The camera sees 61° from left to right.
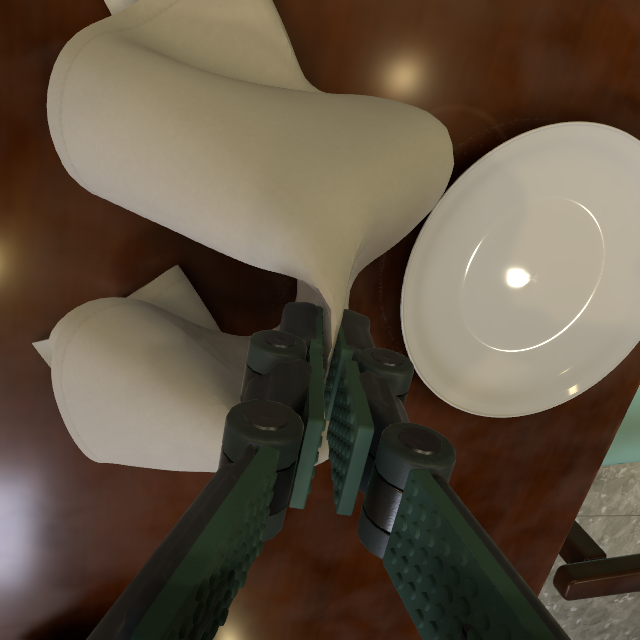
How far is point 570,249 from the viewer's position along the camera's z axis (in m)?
0.36

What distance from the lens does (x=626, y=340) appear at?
0.39m

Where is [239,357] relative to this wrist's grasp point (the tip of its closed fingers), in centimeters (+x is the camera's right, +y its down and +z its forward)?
(-3.8, 0.4, 8.3)

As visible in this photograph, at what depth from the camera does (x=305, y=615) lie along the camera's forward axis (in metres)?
0.44

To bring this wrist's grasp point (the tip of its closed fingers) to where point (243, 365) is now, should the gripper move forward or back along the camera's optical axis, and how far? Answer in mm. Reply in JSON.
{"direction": "forward", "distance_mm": 71}

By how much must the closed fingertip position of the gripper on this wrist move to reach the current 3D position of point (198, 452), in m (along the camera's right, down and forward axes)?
(-0.044, 0.034, 0.022)

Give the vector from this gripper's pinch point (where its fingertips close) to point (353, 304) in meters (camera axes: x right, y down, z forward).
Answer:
(0.020, -0.023, 0.171)

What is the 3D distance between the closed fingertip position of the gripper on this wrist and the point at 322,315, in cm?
2.0

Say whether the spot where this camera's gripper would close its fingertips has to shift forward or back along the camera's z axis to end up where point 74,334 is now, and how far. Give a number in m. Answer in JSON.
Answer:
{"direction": "forward", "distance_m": 0.061}

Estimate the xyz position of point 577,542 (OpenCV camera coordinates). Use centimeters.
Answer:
(35.0, 30.3, 73.4)

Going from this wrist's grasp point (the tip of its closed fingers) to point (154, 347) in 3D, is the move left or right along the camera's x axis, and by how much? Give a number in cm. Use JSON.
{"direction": "left", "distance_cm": 6.6}

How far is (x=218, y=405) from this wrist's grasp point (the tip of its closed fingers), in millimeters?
41

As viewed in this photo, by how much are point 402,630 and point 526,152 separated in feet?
1.36

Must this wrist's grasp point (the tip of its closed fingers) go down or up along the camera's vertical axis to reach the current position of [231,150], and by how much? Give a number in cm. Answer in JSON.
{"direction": "up", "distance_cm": 6.5}

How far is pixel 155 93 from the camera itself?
0.593 feet

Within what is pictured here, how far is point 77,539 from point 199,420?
0.24 m

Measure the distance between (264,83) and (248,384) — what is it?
169mm

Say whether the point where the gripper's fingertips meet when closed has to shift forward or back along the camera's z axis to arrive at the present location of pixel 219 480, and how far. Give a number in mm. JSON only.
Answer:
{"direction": "back", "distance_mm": 71}

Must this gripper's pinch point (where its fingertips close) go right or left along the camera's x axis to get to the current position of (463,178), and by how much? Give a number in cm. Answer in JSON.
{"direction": "right", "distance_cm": 8.0}

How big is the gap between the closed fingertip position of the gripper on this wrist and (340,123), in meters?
0.08
